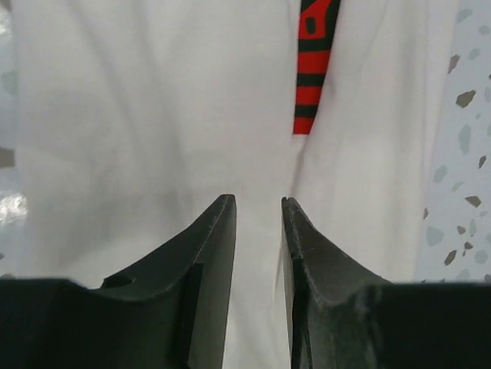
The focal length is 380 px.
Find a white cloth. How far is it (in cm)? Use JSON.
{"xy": [156, 9], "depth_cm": 18.3}
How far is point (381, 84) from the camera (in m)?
0.24
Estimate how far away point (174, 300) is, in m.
0.06
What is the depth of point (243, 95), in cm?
20.7
